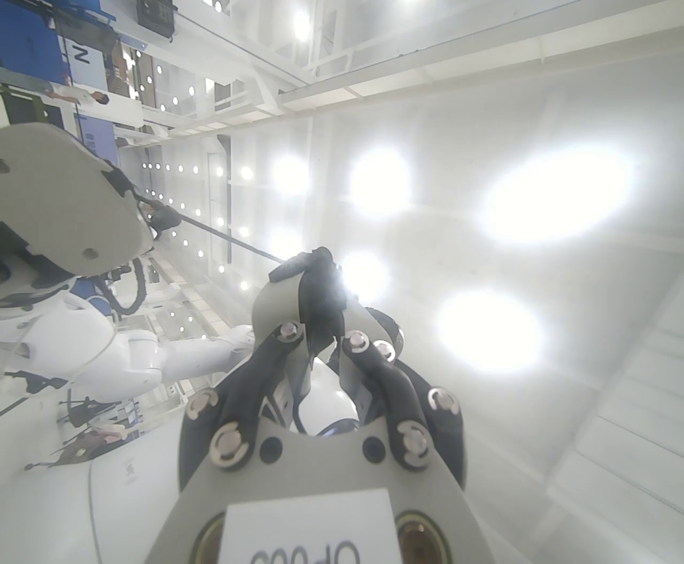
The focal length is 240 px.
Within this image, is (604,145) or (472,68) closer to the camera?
(604,145)

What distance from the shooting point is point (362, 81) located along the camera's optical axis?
378.6 centimetres

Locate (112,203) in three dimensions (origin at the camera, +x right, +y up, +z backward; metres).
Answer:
(-0.090, 0.032, -0.099)

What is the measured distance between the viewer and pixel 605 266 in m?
2.837

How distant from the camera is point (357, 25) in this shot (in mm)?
3828

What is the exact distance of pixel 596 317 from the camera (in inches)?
116.00

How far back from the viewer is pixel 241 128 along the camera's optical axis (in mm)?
5633

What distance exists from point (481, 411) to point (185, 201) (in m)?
8.237

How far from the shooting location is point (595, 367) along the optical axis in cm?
302.1

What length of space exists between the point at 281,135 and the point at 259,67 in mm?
1099

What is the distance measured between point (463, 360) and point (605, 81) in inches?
145.29

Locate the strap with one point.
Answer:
[225,235]

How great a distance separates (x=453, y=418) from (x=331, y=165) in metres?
4.882

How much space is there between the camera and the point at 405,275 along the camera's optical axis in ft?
13.041

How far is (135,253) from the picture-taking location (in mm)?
111

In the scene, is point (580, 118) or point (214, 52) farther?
point (214, 52)

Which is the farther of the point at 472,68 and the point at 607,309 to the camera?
the point at 472,68

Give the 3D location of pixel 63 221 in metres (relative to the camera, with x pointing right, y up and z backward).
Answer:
(-0.108, 0.024, -0.097)
